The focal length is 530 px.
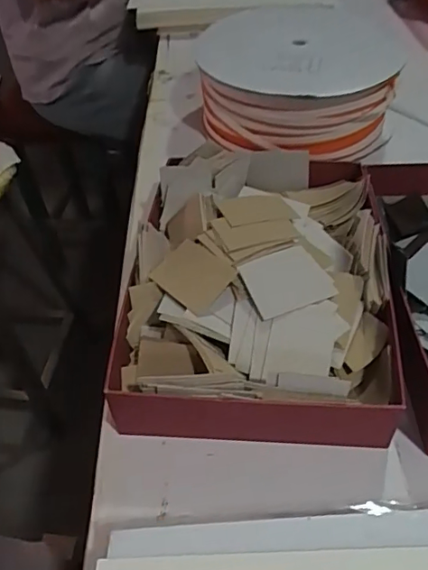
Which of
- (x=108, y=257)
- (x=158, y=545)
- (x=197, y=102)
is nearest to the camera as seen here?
(x=158, y=545)

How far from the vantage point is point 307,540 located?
306mm

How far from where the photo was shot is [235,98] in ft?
1.96

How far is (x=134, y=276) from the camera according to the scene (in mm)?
446

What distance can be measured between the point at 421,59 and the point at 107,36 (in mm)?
561

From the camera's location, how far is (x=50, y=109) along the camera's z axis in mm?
1114

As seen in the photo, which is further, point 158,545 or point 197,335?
point 197,335

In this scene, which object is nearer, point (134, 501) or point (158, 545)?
point (158, 545)

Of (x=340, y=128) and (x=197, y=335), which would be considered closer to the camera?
(x=197, y=335)

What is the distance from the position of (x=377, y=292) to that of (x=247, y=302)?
10.6cm

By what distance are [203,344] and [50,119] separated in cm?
91.4

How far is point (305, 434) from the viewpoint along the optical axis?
1.273ft

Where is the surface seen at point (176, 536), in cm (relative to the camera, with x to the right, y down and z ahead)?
(-2.2, 14.7, 31.3)

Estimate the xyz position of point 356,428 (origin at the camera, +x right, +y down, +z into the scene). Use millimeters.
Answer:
(102, 103, 377)

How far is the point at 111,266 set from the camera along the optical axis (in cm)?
164.7

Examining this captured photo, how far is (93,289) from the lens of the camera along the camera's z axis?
5.650 ft

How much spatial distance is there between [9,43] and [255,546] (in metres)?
1.11

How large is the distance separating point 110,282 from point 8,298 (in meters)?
0.45

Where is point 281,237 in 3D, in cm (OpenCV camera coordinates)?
(5.7, -4.0, 44.3)

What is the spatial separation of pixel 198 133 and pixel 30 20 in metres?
0.58

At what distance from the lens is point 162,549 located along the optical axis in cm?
30.8

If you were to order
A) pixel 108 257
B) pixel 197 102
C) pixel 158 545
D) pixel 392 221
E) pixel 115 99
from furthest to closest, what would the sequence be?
pixel 108 257 → pixel 115 99 → pixel 197 102 → pixel 392 221 → pixel 158 545

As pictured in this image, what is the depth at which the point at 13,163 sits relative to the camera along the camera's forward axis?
92.9 cm
